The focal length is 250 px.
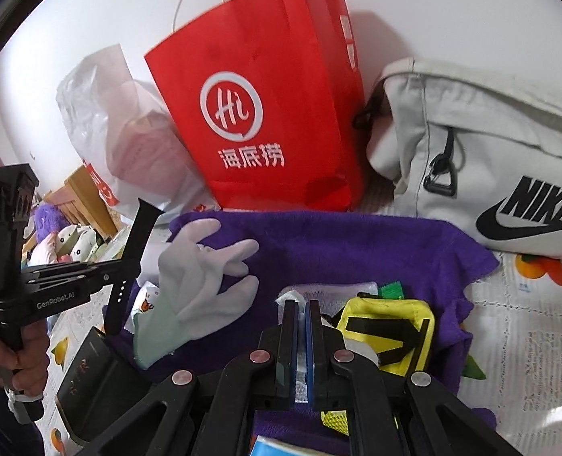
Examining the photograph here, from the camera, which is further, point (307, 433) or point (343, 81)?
point (343, 81)

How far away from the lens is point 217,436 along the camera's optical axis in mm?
39

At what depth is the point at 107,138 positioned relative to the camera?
27.3 centimetres

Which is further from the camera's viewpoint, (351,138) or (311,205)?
(311,205)

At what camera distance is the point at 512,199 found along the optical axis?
144mm

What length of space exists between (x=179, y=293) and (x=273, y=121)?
0.625 feet

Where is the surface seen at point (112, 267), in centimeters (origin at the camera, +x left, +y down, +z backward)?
(14.8, 3.1, -17.9)

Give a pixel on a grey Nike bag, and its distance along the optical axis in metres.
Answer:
[497, 152], 0.140 metres

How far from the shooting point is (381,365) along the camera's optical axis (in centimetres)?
13.0

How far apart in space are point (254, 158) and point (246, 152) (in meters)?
0.013

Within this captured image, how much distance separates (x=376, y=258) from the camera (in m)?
0.226

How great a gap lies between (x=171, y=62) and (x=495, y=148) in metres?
0.344

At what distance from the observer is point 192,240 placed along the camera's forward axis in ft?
0.749

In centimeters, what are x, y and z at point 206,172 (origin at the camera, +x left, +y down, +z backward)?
(11.0, -8.2, -34.9)

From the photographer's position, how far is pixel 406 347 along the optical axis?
0.129 m

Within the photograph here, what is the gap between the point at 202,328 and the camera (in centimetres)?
20.0

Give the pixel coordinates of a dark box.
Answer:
[95,381]

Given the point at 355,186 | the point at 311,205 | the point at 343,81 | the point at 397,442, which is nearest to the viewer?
the point at 397,442

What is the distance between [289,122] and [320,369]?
221 millimetres
